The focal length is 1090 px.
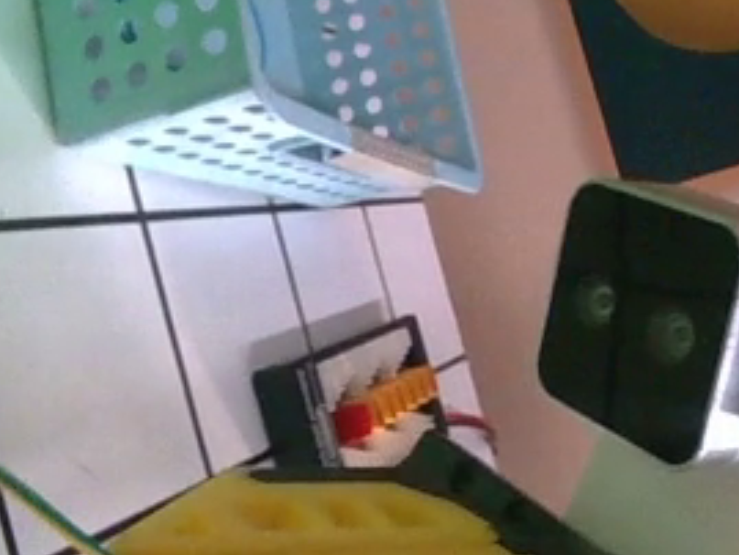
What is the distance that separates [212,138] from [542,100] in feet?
1.235

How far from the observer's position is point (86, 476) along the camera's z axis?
1.139 feet

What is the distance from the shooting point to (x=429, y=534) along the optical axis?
0.164 m

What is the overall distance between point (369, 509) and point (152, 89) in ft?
0.720

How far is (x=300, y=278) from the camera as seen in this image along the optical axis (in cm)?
50.5

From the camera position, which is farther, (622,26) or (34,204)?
(622,26)

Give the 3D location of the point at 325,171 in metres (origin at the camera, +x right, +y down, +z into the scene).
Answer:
(-0.017, -0.044, 0.451)

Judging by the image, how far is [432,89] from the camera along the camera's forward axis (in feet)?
1.725

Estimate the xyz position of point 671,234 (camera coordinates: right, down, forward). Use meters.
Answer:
(0.049, -0.007, 0.173)

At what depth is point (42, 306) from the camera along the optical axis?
0.348 meters

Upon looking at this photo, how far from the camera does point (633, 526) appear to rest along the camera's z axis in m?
0.190

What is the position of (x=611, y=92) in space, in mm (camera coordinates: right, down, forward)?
(158, -121, 694)

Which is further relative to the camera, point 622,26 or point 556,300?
point 622,26

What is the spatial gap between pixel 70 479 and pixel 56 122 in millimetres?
118

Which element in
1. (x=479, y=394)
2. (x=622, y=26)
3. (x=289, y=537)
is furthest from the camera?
(x=479, y=394)

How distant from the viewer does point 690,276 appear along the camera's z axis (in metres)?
0.170

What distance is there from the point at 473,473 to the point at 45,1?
0.254 metres

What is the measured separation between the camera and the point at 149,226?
40.9 centimetres

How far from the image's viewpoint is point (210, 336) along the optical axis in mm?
426

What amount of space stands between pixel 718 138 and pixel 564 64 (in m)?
0.111

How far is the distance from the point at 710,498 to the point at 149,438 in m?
0.238

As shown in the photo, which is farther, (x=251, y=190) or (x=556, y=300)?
(x=251, y=190)

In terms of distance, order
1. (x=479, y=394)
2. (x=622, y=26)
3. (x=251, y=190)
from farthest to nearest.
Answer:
(x=479, y=394) > (x=622, y=26) > (x=251, y=190)
